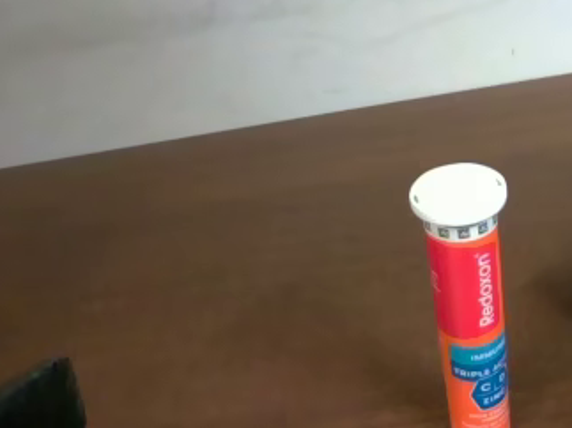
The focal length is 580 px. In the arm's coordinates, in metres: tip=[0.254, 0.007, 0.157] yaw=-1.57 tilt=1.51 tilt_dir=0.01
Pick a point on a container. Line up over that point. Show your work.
Container: pixel (459, 191)
Going straight down, the gripper lands: below the picture
Gap right in the picture ≈ 0.028 m
Gap up in the picture ≈ 0.106 m
Picture right, in the arm's axes = (cos(yaw), sin(yaw)) = (cos(-1.57), sin(-1.57)) = (0.001, -1.000)
Picture up, in the arm's axes = (-sin(yaw), cos(yaw)) = (1.000, 0.001)
Move = gap right · picture right + gap up · picture up = 0.028 · (0.001, -1.000) + 0.106 · (1.000, 0.001) = (0.106, -0.028) m
Target = tip + move = (0.254, 0.007) + (0.106, -0.028) = (0.360, -0.021) m
Distance to move = √(0.106² + (-0.028)²) = 0.110 m
Lined up before the move (within 0.02 m)? 0.110 ≥ 0.02, so no
